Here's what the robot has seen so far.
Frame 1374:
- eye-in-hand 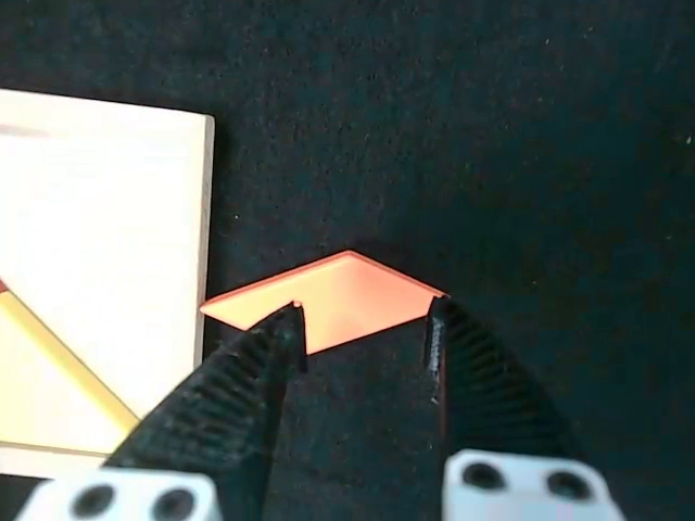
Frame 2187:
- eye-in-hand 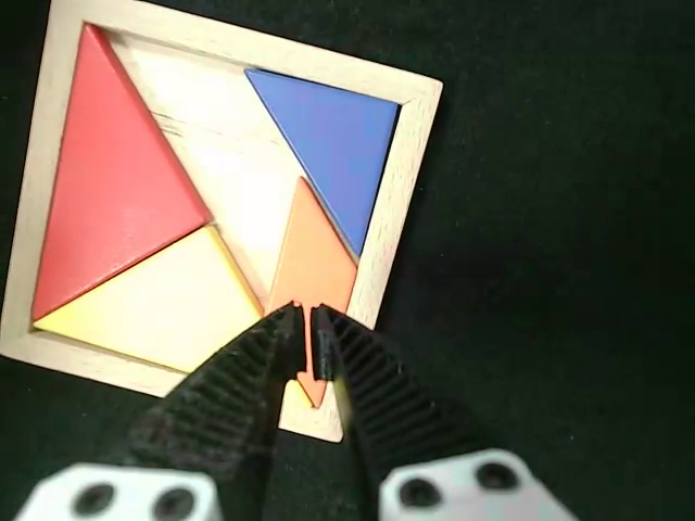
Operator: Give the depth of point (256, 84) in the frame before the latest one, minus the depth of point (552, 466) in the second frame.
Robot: -0.033 m
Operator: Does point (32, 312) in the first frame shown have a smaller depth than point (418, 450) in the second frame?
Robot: no
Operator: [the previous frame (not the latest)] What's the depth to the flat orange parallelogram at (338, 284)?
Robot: 0.145 m
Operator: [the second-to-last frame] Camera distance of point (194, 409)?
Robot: 0.092 m
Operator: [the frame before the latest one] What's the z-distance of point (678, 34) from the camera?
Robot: 0.134 m
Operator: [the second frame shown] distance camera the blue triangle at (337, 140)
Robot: 0.157 m
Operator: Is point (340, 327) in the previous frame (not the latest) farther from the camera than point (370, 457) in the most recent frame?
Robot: yes
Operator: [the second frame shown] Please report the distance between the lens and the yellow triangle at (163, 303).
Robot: 0.168 m
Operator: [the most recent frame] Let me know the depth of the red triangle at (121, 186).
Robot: 0.162 m
